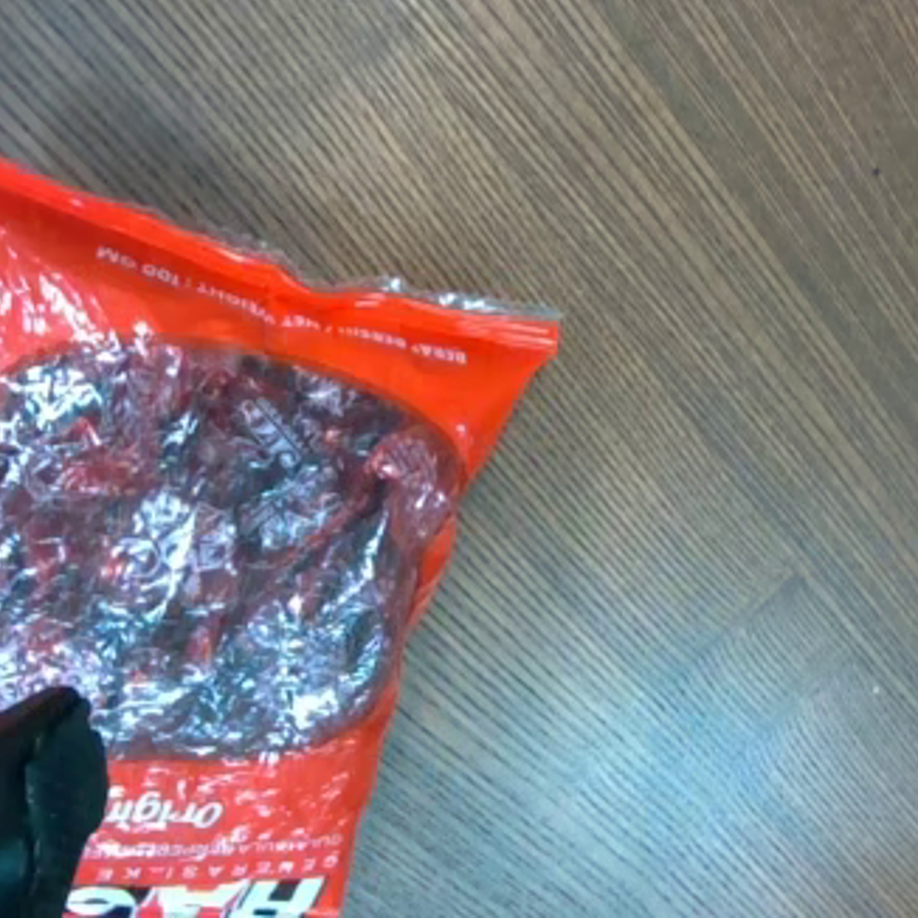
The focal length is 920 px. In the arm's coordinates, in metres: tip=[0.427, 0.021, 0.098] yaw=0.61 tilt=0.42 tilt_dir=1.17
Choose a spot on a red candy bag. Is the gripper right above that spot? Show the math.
Red candy bag: at (204, 426)
Spot straight below the gripper: (396, 494)
Error right in the image ≈ -0.033 m
Error up in the image ≈ 0.016 m
Image right, in the arm's axes = (cos(yaw), sin(yaw)) = (cos(0.61), sin(0.61)) = (0.820, 0.573)
Image up, in the arm's axes = (-sin(yaw), cos(yaw)) = (-0.573, 0.820)
Move = error right × image right + error up × image up = -0.033 × (0.820, 0.573) + 0.016 × (-0.573, 0.820) = (-0.036, -0.006) m
Goal = tip + move = (0.427, 0.021) + (-0.036, -0.006) = (0.391, 0.015) m
Length of the move = √((-0.036)² + (-0.006)²) = 0.036 m
Lined up (within 0.02 m)? 0.036 ≥ 0.02, so no
